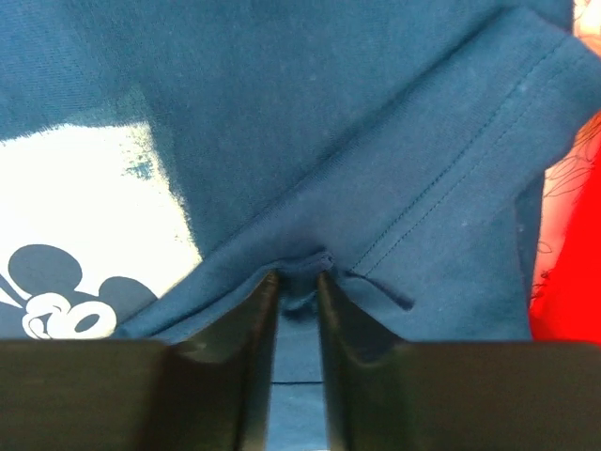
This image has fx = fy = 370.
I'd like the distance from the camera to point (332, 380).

around 82 mm

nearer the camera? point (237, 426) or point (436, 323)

point (237, 426)

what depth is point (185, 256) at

around 146 mm

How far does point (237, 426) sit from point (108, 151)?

around 99 mm

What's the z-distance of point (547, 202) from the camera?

around 142 mm

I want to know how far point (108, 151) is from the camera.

around 122 mm

